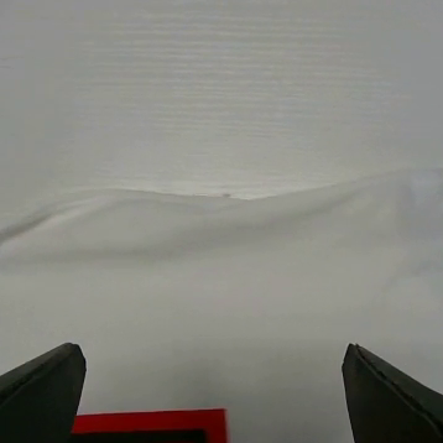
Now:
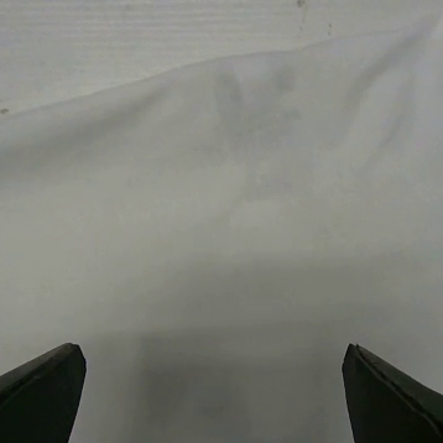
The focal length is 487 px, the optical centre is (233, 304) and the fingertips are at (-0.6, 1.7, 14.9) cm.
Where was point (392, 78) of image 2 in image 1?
out of view
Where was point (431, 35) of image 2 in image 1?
out of view
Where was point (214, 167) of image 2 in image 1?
[387, 249]
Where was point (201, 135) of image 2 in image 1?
[380, 224]
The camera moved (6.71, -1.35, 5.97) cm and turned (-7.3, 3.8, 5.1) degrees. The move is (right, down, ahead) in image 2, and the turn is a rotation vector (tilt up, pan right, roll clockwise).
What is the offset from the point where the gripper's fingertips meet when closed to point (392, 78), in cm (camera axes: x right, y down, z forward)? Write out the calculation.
Same point in image 1: out of view, so can't triangulate
Depth ≈ 19.0 cm
Right of the camera = (x − centre x) × depth ÷ focal length = (392 − 233) × 19.0 ÷ 487 = 6.2 cm
Down from the camera = (y − centre y) × depth ÷ focal length = (78 − 304) × 19.0 ÷ 487 = -8.8 cm
Offset = (right, down, depth) − fingertips = (6.2, -8.8, 19.0) − (-0.6, 1.7, 14.9) = (6.8, -10.5, 4.1) cm
Between the fingers? no
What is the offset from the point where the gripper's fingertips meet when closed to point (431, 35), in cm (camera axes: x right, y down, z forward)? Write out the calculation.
Same point in image 1: out of view, so can't triangulate
Depth ≈ 18.9 cm
Right of the camera ≈ 7.8 cm
Down from the camera ≈ -10.6 cm
Offset = (right, down, depth) − fingertips = (7.8, -10.6, 18.9) − (-0.6, 1.7, 14.9) = (8.4, -12.3, 4.0) cm
Between the fingers? no
